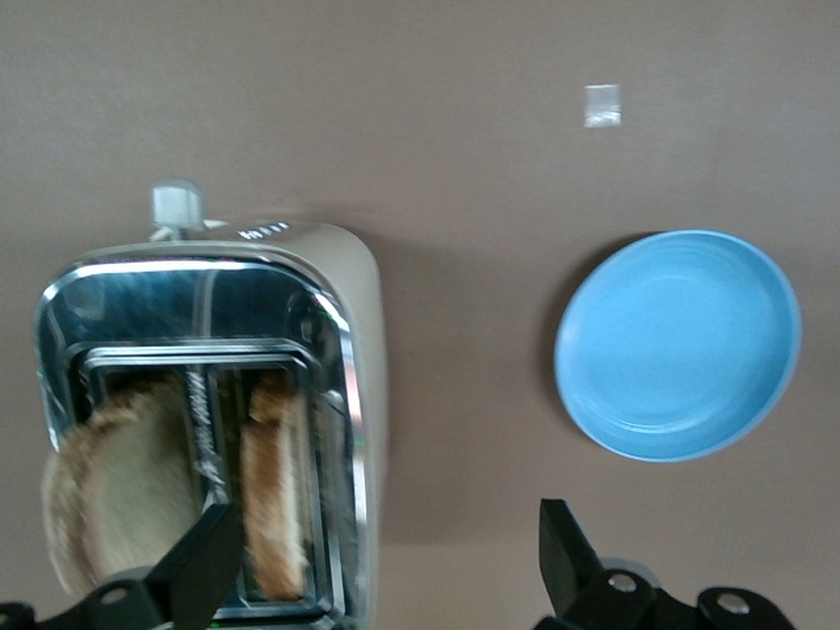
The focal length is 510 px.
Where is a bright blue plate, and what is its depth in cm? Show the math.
Location: (677, 347)
Endpoints: (555, 346), (798, 346)
Size in pixels = 798 − 555 = 243 px
Real size ≈ 20.0 cm
Depth = focal length × real size / size in pixels = 510 × 20.0 / 243 = 42.0 cm
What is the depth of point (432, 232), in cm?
40.1
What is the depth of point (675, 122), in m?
0.385
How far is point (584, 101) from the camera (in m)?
0.379
